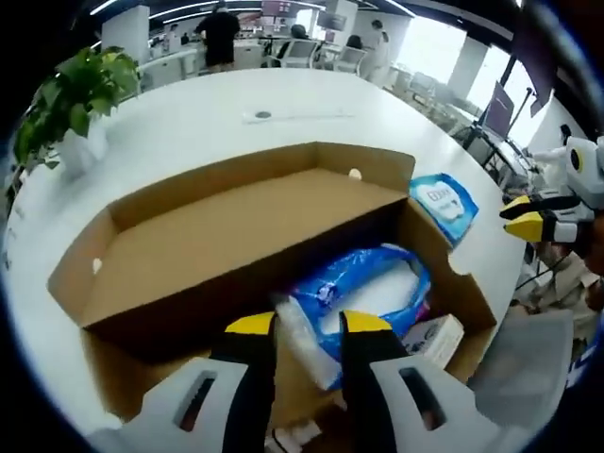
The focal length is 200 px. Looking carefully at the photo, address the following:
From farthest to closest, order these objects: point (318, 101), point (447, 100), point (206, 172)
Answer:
point (447, 100) → point (318, 101) → point (206, 172)

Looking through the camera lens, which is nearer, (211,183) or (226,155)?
(211,183)

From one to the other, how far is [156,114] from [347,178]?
0.562m

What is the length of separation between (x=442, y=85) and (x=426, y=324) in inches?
188.64

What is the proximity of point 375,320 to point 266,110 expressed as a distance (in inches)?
18.33

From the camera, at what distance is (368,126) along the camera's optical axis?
1.431ft

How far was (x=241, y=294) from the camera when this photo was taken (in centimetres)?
12.2

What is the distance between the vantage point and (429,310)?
0.166 m

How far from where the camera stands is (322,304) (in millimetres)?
132

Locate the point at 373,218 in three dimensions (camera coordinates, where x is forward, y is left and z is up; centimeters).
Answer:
(15.5, -5.1, 0.5)

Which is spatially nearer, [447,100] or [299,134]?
[299,134]

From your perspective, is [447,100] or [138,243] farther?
[447,100]

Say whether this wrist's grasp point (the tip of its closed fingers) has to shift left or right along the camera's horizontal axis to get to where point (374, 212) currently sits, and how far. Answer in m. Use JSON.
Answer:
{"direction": "right", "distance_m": 0.054}

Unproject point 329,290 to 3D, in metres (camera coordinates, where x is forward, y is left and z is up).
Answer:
(0.136, -0.015, -0.046)

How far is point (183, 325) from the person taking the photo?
111 millimetres

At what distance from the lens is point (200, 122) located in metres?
0.352

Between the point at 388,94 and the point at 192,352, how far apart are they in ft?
3.485

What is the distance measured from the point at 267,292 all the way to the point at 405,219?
135 mm

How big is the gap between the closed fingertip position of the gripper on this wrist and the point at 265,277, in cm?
3.0

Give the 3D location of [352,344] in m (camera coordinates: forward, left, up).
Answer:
(0.077, -0.020, -0.054)

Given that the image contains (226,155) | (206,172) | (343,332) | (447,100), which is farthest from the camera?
(447,100)

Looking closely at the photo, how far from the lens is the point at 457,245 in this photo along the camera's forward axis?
26.1 centimetres

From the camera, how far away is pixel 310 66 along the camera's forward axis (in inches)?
82.75

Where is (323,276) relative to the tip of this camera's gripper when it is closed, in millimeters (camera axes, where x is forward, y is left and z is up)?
(21, -13, 13)

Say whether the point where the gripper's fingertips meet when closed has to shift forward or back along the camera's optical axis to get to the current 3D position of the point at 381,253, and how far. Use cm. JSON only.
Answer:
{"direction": "forward", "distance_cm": 3.6}

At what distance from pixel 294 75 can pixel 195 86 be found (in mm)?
411

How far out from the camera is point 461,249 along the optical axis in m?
0.258
